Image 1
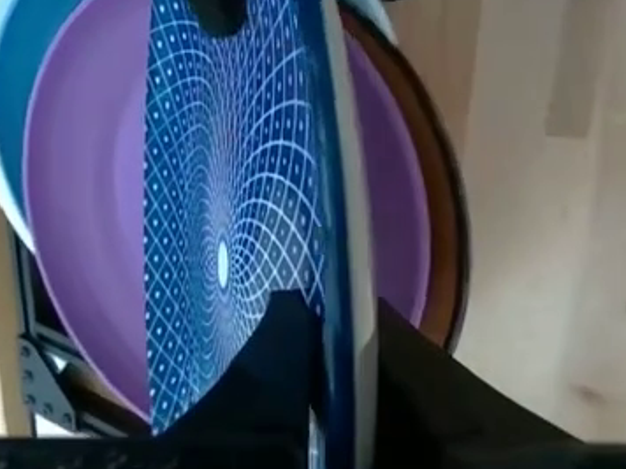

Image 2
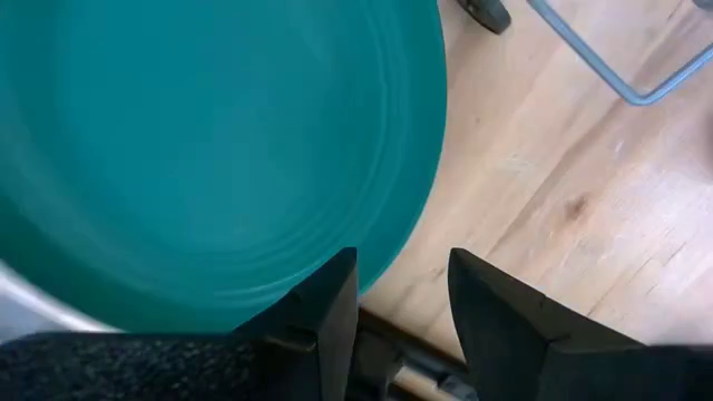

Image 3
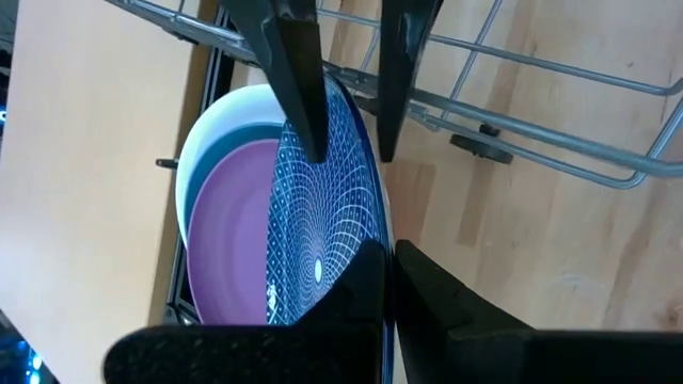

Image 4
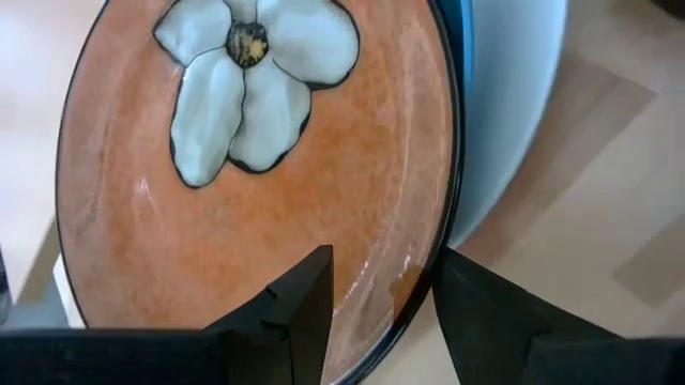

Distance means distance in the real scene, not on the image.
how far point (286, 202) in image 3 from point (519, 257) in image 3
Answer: 0.175 metres
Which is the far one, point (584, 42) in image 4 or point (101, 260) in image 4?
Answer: point (101, 260) in image 4
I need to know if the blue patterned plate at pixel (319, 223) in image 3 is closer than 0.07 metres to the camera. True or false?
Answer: false
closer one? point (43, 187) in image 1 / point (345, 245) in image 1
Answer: point (345, 245) in image 1
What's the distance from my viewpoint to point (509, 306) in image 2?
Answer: 0.068 metres
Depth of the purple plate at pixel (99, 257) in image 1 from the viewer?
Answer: 0.268 metres
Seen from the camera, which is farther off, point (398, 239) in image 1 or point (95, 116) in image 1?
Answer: point (95, 116) in image 1
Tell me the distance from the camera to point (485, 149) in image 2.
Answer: 0.249 metres
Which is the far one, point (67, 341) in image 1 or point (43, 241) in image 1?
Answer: point (67, 341) in image 1
